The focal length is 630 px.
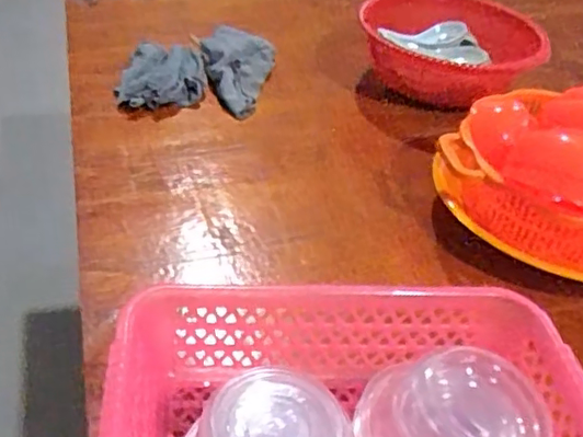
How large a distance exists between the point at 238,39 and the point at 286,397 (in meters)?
0.631

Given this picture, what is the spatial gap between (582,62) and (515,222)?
1.929 ft

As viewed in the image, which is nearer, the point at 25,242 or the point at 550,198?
the point at 550,198

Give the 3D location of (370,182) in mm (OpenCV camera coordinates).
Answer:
(86, -40, 719)

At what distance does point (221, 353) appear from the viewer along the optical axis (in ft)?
1.580

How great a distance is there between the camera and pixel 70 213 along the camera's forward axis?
6.511 ft

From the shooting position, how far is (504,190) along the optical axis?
1.951 ft

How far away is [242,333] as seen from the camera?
47.6 cm

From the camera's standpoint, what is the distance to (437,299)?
48.5cm

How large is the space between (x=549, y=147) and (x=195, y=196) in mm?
332

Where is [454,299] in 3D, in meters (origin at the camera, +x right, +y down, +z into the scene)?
(0.118, 0.059, 0.487)

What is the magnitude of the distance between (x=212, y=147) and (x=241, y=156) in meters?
0.037

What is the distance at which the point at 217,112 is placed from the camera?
2.586 feet

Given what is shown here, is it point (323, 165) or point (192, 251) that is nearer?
point (192, 251)

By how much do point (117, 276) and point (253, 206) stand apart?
16.7cm

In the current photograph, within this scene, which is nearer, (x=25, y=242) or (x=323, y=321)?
(x=323, y=321)

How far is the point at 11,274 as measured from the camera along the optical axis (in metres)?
1.970

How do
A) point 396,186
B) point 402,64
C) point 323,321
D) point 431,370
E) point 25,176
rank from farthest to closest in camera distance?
1. point 25,176
2. point 402,64
3. point 396,186
4. point 323,321
5. point 431,370

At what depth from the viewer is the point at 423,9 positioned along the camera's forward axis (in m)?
0.898

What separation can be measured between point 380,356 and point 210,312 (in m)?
0.138

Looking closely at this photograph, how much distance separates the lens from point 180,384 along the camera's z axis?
475 mm

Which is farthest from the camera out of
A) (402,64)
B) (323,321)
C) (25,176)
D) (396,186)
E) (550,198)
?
(25,176)

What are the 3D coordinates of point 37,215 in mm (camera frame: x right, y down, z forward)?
(-806, -10, 1939)
